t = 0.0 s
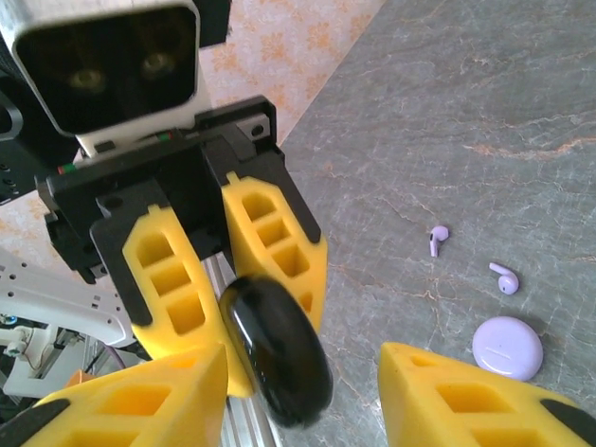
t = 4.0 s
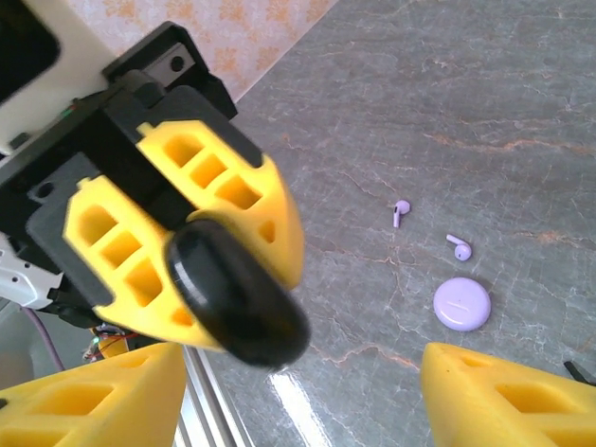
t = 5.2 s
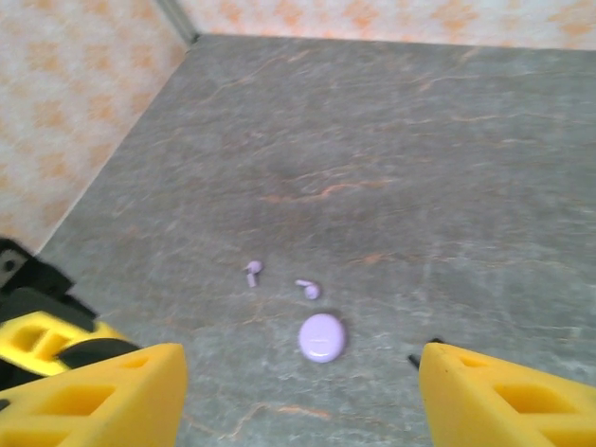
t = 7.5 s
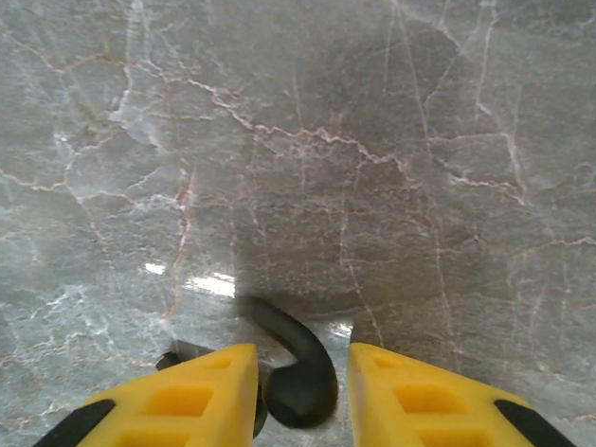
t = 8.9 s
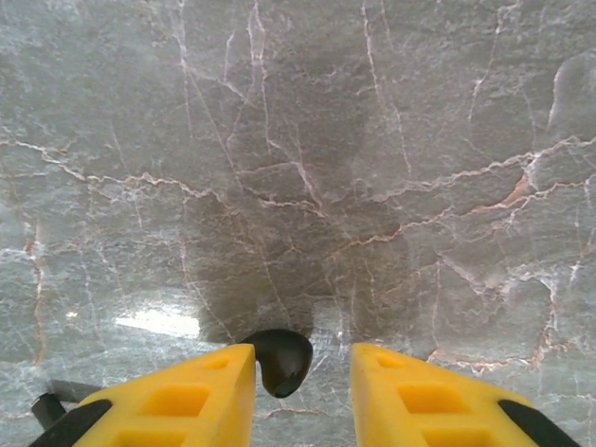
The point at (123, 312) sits 10 cm from the camera.
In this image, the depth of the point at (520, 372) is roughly 10 cm.
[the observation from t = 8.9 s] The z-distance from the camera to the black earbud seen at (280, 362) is 9 cm.
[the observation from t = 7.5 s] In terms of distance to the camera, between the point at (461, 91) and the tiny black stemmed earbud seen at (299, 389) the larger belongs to the tiny black stemmed earbud seen at (299, 389).
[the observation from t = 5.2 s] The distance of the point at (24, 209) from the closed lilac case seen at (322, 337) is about 62 cm.
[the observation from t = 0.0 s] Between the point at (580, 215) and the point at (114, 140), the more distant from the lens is the point at (580, 215).
